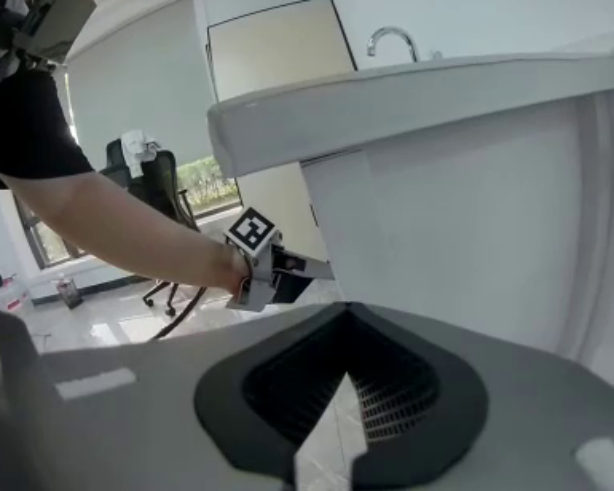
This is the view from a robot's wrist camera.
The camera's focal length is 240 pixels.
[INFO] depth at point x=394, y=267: 0.20 m
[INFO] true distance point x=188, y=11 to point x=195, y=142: 1.30 m
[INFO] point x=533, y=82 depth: 0.11 m
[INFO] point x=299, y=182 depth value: 1.38 m
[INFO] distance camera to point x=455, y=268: 0.21 m
